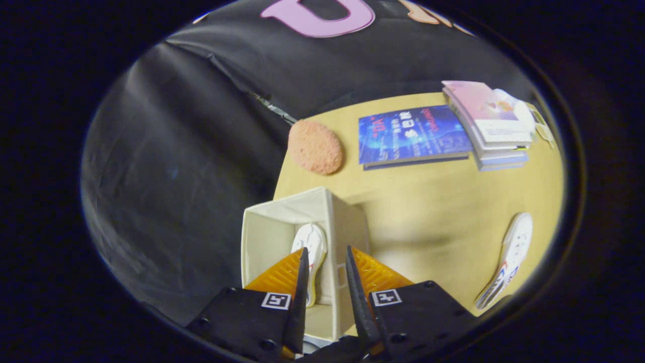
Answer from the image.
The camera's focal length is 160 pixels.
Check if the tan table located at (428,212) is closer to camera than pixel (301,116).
yes
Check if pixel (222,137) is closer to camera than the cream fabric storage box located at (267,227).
no
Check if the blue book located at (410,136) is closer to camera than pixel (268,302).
no
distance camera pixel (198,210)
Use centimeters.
Looks like 43.6 centimeters.
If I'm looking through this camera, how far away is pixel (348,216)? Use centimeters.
About 26.2 centimeters.
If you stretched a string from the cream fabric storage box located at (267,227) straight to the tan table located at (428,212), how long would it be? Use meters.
Approximately 0.342 meters.
